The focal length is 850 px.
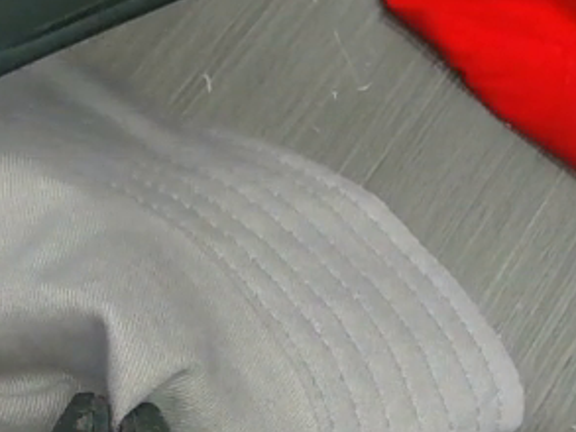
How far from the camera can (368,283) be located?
17.4 cm

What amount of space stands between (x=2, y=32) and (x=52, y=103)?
0.046m

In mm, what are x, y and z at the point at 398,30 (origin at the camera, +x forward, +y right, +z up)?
(540, 61, 108)

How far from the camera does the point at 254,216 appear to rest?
179mm

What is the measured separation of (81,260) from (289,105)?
36.1cm

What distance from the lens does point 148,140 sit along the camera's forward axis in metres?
0.190

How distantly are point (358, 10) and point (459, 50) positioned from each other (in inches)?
2.59

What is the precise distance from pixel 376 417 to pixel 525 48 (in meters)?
0.405

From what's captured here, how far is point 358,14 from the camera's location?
0.543 m

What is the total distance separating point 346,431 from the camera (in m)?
0.156

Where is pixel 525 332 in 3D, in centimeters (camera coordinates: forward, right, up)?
(45.5, 11.7, -6.0)

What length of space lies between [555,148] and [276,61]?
0.528 ft

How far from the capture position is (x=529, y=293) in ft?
1.527

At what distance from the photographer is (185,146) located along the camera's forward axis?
0.191 meters

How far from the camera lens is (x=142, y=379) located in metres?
0.137

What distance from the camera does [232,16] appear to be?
535 mm

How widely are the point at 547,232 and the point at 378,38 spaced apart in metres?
0.150

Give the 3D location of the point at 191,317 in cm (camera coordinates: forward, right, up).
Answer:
(15.3, -1.8, -1.8)
